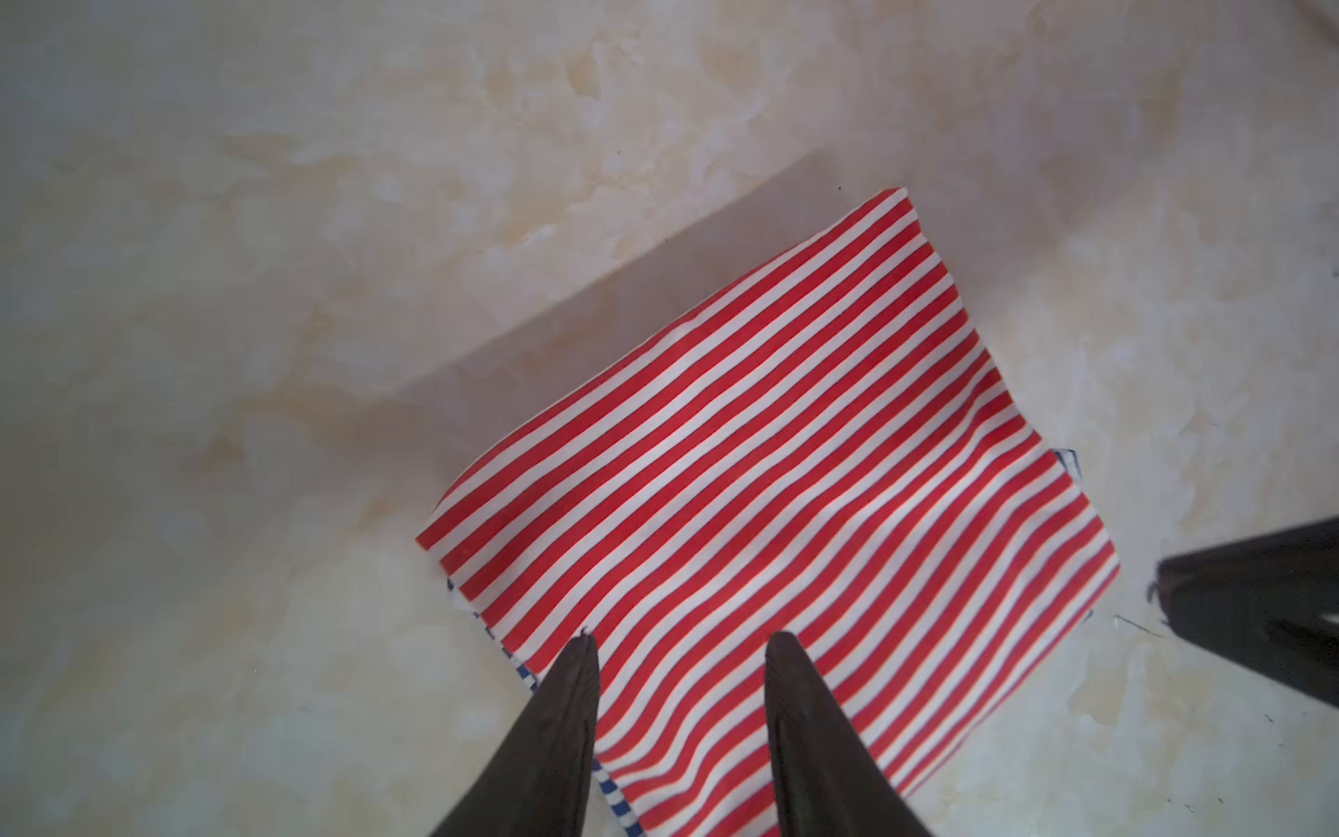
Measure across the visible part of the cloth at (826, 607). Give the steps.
True size: about 18.2 cm
Edges: (645, 343), (936, 766)
Size in pixels = sqrt((936 - 645)^2 + (766 - 343)^2) = 513 px
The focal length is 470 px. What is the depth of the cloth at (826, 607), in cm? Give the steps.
Distance = focal length * true size / size in pixels = 470 * 18.2 / 513 = 16.7 cm
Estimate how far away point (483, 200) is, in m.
0.203
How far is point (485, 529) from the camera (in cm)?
15.5
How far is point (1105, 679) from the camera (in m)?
0.231
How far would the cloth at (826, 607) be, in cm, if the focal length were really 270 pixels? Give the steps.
Distance = focal length * true size / size in pixels = 270 * 18.2 / 513 = 9.6 cm
